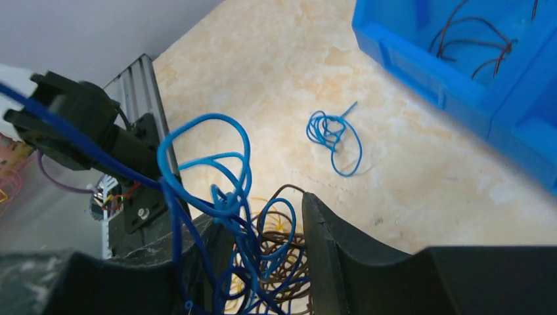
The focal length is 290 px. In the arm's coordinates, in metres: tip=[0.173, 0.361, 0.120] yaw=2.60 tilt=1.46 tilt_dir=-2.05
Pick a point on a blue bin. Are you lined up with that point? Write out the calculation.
Blue bin: at (504, 105)
Going straight down, the gripper lands at: (334, 251)
Gap right in the picture ≈ 0.129 m
Gap up in the picture ≈ 0.052 m
Picture right, in the arm's axes = (cos(yaw), sin(yaw)) = (cos(2.60), sin(2.60)) = (-0.857, 0.516)
Picture up, in the arm's axes = (-sin(yaw), cos(yaw)) = (-0.516, -0.857)
Move = gap right × picture right + gap up × picture up = 0.129 × (-0.857, 0.516) + 0.052 × (-0.516, -0.857) = (-0.137, 0.022) m
New position = tip + move = (0.173, 0.361) + (-0.137, 0.022) = (0.036, 0.383) m
Length of the move = √((-0.137)² + 0.022²) = 0.139 m
Lined up (within 0.02 m)? 0.139 ≥ 0.02, so no
